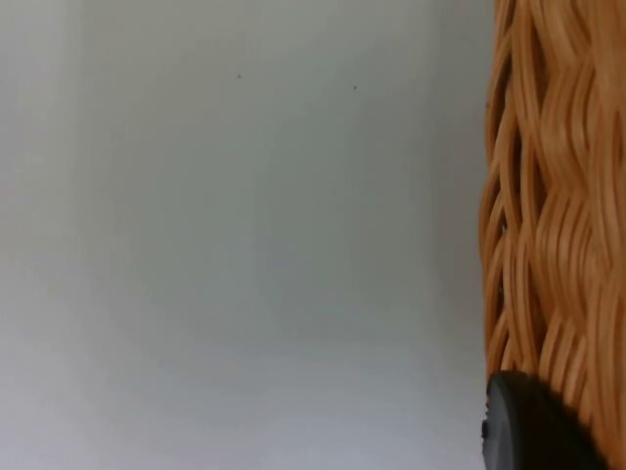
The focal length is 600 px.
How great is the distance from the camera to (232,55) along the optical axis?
271mm

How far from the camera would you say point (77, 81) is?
0.250 metres

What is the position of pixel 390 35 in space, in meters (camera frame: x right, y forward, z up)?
(0.036, 0.297, 0.103)

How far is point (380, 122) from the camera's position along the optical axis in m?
0.293

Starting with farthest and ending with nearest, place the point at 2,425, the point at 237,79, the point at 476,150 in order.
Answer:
the point at 476,150
the point at 237,79
the point at 2,425

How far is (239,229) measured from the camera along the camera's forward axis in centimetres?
26.8

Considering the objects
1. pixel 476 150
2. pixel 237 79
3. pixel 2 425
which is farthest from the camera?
pixel 476 150

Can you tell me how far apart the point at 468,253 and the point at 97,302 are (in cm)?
17.7

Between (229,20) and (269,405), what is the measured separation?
0.174 m

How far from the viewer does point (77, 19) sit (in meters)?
0.251

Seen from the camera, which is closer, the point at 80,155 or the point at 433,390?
the point at 80,155

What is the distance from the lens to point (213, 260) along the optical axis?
0.865 feet

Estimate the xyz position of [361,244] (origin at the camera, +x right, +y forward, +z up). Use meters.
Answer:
(0.021, 0.286, 0.001)

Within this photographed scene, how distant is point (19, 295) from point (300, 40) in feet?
0.541

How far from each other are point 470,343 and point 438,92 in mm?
127

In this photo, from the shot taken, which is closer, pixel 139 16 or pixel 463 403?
pixel 139 16

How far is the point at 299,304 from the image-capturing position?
0.902ft

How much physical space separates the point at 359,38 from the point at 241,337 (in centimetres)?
15.3

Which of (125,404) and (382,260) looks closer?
(125,404)

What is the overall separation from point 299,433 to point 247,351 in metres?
0.045

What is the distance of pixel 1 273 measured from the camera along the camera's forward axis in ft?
0.779

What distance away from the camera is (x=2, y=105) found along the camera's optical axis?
0.790 ft

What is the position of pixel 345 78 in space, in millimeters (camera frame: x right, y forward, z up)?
(14, 288, 80)
